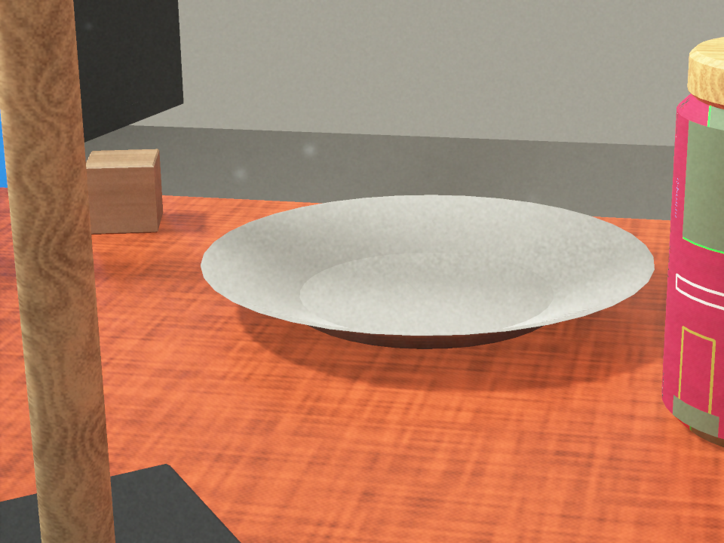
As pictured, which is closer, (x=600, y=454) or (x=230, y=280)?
(x=600, y=454)

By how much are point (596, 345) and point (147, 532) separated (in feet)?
0.759

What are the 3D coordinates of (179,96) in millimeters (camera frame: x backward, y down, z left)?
(-5511, -656, 684)

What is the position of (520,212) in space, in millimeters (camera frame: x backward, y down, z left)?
(-693, -28, -75)

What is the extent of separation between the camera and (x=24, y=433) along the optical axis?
50.8cm

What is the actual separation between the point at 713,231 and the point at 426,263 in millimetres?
218

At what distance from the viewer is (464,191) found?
429.2 centimetres

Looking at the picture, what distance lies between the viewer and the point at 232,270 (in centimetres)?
62.3

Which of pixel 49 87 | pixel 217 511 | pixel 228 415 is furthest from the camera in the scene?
pixel 228 415

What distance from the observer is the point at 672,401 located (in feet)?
1.636

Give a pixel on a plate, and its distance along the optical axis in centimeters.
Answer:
(427, 268), 65.8 centimeters

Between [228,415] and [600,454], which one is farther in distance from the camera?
[228,415]

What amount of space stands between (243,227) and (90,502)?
31.5cm

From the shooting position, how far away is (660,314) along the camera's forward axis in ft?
2.001

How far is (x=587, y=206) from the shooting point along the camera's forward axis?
4128 mm

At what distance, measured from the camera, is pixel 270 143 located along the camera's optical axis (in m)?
4.904

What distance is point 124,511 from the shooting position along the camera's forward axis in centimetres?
42.0
